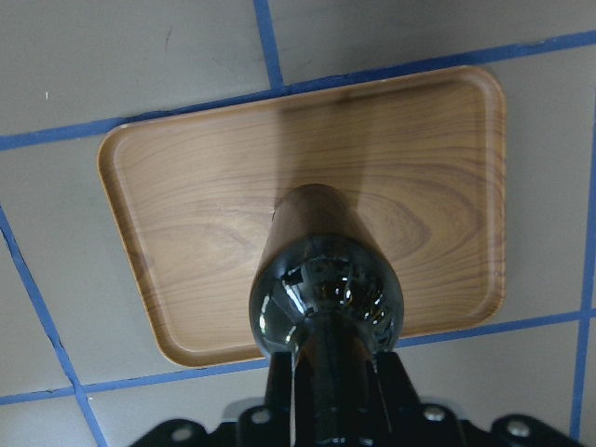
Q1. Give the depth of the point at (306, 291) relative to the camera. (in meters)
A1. It's about 0.184 m away.

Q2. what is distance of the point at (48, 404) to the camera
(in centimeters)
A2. It's about 42.3 cm away.

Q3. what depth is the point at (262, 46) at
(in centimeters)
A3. Looks like 31.0 cm.

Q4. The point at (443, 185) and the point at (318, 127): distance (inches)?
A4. That's roughly 4.4 in.

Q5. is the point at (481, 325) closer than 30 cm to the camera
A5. no

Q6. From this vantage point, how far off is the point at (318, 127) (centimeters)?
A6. I'd say 33.0 cm.

